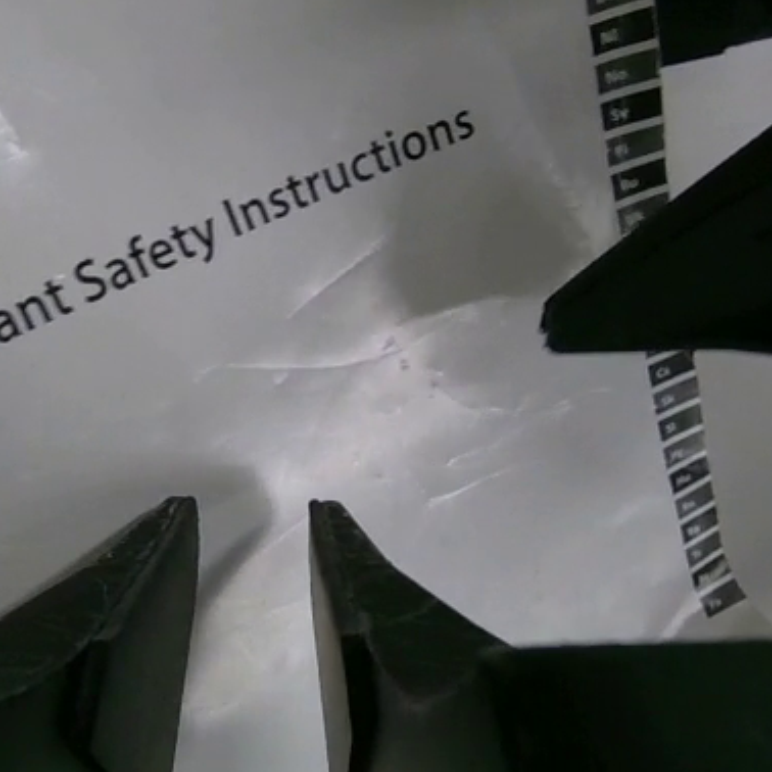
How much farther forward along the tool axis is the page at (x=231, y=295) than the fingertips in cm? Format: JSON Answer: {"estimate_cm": 4.1}
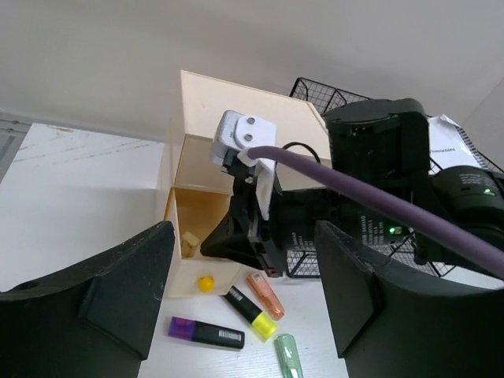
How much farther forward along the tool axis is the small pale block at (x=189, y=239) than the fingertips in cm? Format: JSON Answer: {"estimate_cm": 11.9}
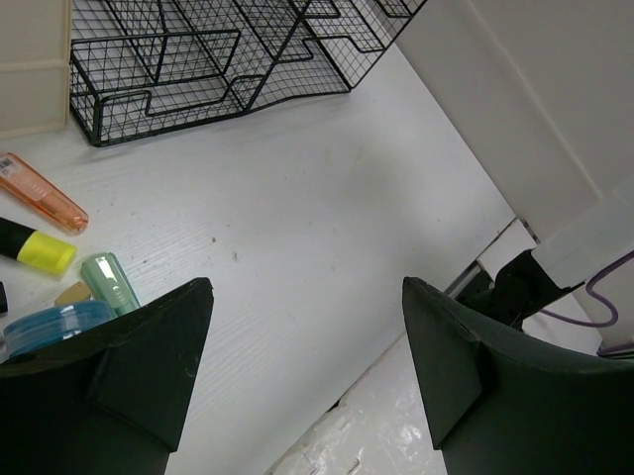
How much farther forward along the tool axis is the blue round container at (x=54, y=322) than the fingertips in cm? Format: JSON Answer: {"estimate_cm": 3.5}
